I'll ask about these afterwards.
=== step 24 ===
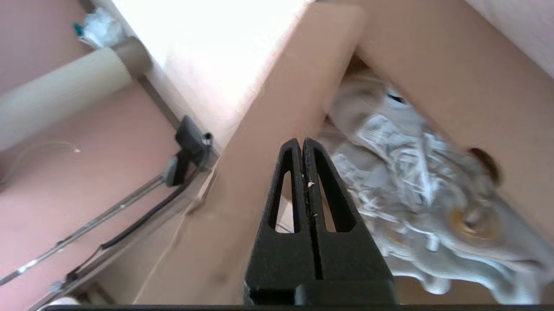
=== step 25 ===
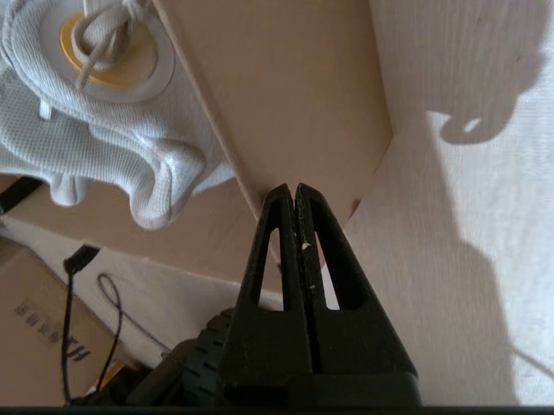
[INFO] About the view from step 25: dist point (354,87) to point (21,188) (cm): 32.9
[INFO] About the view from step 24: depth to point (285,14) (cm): 37.6
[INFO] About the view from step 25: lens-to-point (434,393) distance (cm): 44.6
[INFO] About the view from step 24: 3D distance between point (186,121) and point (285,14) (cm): 79.1
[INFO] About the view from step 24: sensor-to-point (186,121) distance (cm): 107.6
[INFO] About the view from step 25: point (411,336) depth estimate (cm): 38.3
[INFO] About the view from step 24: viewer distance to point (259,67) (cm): 50.2
